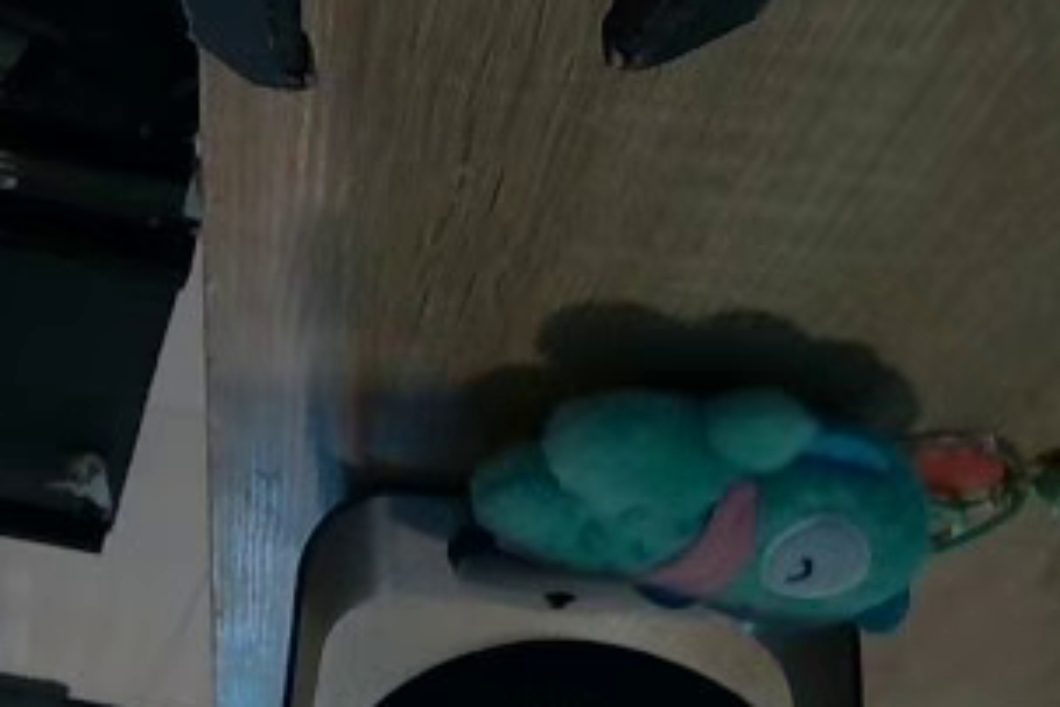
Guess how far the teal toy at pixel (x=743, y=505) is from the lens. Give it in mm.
Around 276 millimetres.

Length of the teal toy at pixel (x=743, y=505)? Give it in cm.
8.7 centimetres or so.

